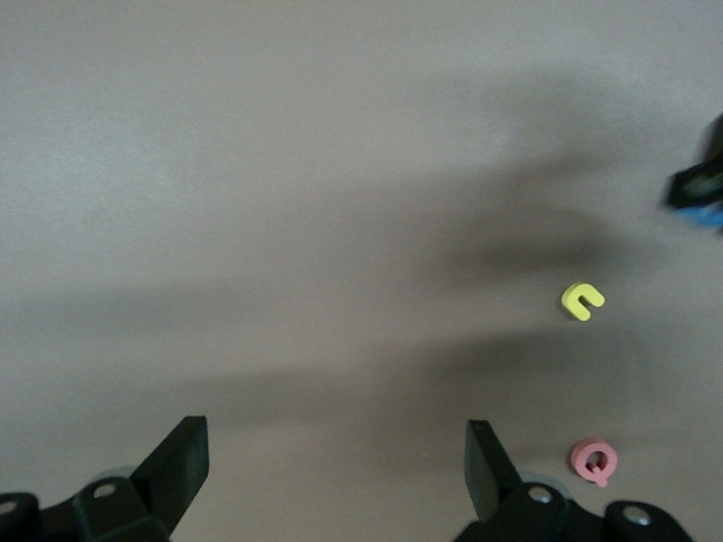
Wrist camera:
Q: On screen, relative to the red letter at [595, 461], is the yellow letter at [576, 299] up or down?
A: up
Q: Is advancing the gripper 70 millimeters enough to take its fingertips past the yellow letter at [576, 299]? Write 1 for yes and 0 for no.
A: 0
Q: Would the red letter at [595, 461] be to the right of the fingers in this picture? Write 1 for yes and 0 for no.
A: 1
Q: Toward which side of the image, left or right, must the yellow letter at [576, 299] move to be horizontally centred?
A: left
